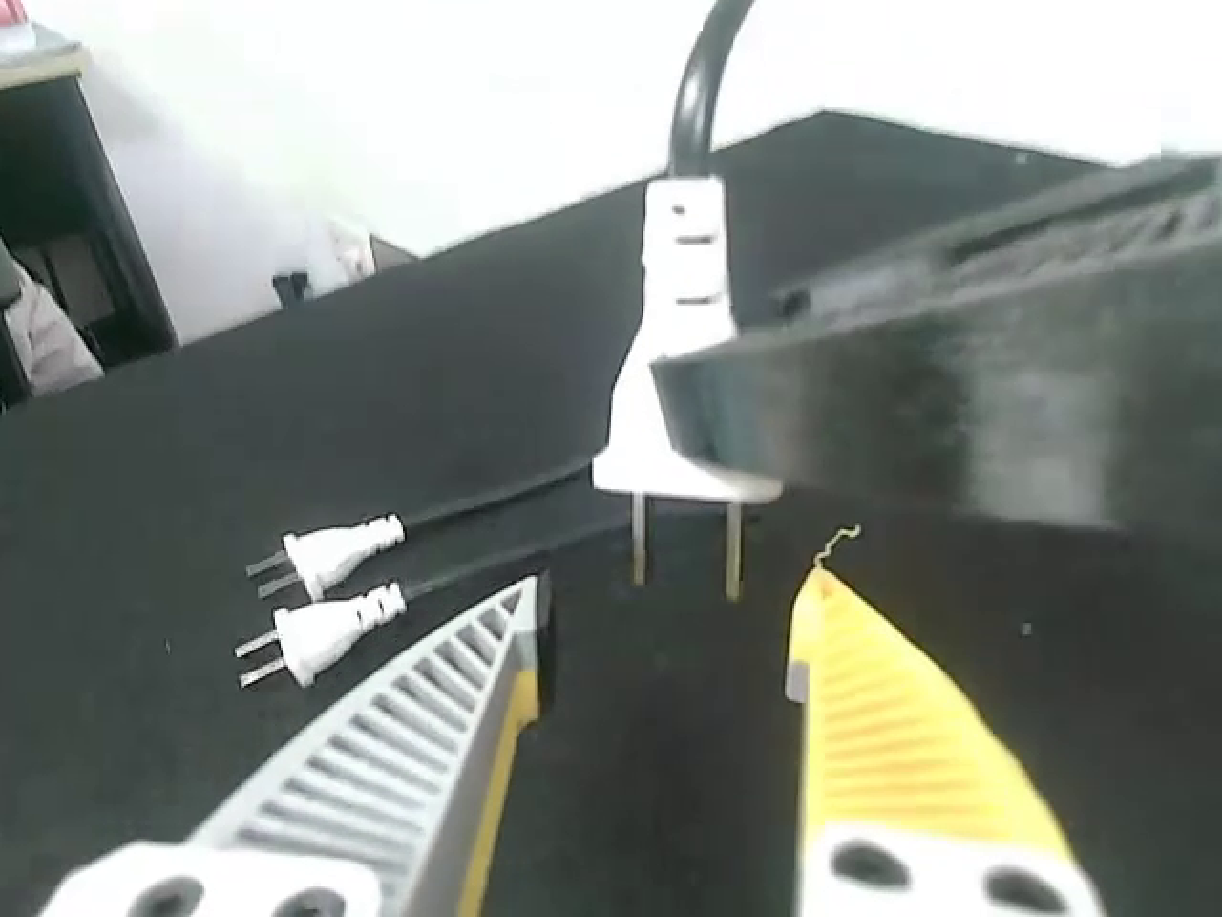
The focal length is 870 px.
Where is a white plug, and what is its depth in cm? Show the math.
Pixel: (319, 631)
Opposite edges: (313, 603), (328, 667)
Size in pixels = √((328 - 313)² + (667 - 603)²) = 66 px
Real size ≈ 2.1 cm
Depth = focal length × real size / size in pixels = 870 × 2.1 / 66 = 27.7 cm
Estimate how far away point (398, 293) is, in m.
0.480
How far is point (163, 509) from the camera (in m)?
0.335
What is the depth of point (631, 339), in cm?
43.3
